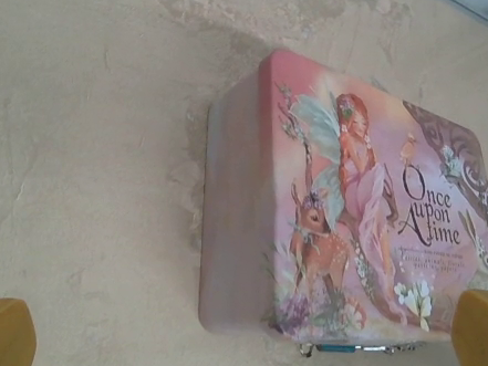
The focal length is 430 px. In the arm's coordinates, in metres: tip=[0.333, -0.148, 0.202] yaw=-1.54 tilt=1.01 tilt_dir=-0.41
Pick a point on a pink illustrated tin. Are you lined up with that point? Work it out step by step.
Pink illustrated tin: at (350, 204)
Going straight down, the gripper lands at: (47, 329)
Gap right in the image ~ 0.151 m
Gap up in the image ~ 0.075 m
Image right, in the arm's axes = (cos(yaw), sin(yaw)) = (cos(-1.54), sin(-1.54)) = (0.031, -1.000)
Image up, in the arm's axes = (-sin(yaw), cos(yaw)) = (1.000, 0.031)
Move = gap right * image right + gap up * image up = 0.151 * (0.031, -1.000) + 0.075 * (1.000, 0.031) = (0.080, -0.149) m
New position = tip + move = (0.333, -0.148) + (0.080, -0.149) = (0.413, -0.297) m
Distance to move = sqrt(0.080**2 + (-0.149)**2) = 0.169 m
Lined up (within 0.02 m)? 0.169 >= 0.02, so no
